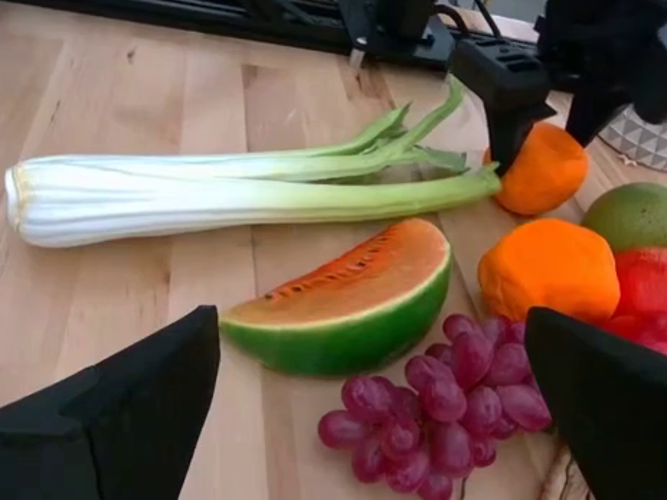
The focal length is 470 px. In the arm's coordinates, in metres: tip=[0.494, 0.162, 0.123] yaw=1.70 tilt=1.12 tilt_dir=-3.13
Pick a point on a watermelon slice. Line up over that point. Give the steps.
Watermelon slice: pixel (345, 317)
Spot straight below the gripper: (294, 483)
Offset right in the picture ≈ 0.014 m
Offset up in the picture ≈ 0.062 m
Picture right, in the arm's axes = (cos(yaw), sin(yaw)) = (cos(1.70), sin(1.70)) = (-0.129, 0.992)
Picture up, in the arm's axes = (-sin(yaw), cos(yaw)) = (-0.992, -0.129)
Move = offset right · picture right + offset up · picture up = 0.014 · (-0.129, 0.992) + 0.062 · (-0.992, -0.129) = (-0.063, 0.006) m
Target = tip + move = (0.494, 0.162) + (-0.063, 0.006) = (0.431, 0.168) m
Length of the move = √((-0.063)² + 0.006²) = 0.063 m
Lined up before the move (within 0.02 m)? 0.063 ≥ 0.02, so no
